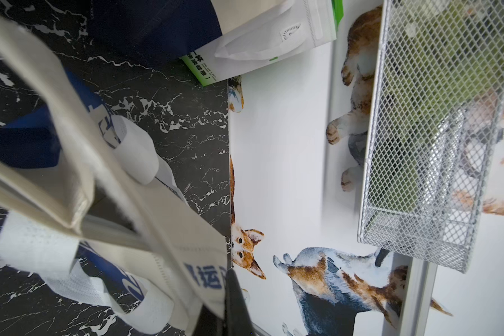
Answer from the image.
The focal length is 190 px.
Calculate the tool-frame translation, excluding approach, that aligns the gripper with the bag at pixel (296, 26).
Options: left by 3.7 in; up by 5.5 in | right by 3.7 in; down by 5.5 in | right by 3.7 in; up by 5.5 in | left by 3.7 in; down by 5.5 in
right by 3.7 in; up by 5.5 in
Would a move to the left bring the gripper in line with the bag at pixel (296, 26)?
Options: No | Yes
No
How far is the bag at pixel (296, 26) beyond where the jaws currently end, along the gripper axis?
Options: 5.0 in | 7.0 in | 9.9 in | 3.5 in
9.9 in
